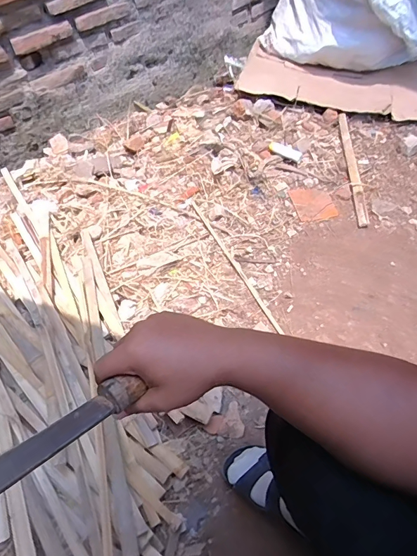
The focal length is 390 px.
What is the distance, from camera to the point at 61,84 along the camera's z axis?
1419 mm

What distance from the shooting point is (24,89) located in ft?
4.435

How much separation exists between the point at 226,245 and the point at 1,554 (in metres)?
0.860

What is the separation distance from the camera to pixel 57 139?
1481 millimetres

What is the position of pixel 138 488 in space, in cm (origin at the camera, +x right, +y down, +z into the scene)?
(-13.4, 40.2, 74.7)

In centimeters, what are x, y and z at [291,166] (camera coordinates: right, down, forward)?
(28.9, -38.8, 136.2)

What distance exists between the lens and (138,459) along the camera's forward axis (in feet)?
2.568

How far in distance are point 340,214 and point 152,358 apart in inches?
39.86

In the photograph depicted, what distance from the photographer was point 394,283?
103.0 centimetres

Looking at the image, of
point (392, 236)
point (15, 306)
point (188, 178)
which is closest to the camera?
point (15, 306)

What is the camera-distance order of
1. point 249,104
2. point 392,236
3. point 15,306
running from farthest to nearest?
point 249,104 > point 392,236 > point 15,306

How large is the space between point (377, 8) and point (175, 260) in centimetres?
120.1

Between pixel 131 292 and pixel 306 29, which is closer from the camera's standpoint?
pixel 131 292

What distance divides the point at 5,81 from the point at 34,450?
1.376 metres

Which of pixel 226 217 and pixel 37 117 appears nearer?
pixel 226 217

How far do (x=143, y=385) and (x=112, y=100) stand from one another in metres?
1.464

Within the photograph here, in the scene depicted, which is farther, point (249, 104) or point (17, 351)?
point (249, 104)

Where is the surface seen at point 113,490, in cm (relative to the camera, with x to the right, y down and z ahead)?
(-17.6, 39.6, 72.6)

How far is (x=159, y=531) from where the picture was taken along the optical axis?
73.4 cm

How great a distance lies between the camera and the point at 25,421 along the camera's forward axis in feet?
2.729

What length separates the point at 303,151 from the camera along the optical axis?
1.375 m

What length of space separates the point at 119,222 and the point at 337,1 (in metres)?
1.166

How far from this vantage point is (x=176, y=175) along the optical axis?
132.5cm
